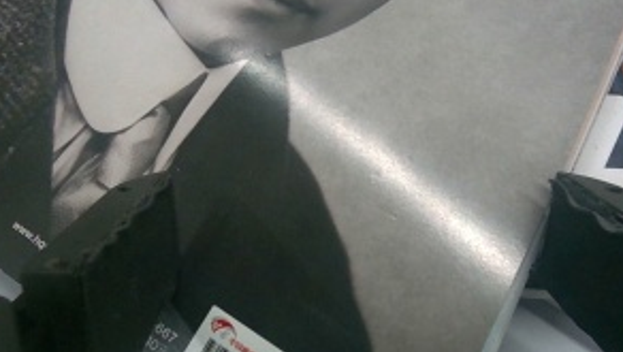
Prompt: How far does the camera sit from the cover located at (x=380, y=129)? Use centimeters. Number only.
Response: 9.5

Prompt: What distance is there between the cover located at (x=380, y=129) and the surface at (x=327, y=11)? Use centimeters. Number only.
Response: 3.4

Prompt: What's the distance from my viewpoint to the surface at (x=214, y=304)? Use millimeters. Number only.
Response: 85

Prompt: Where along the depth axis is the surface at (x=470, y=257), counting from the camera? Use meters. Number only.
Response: 0.083

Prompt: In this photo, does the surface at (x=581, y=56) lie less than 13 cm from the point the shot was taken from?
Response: Yes

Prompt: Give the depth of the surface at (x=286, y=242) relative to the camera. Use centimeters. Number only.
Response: 8.8

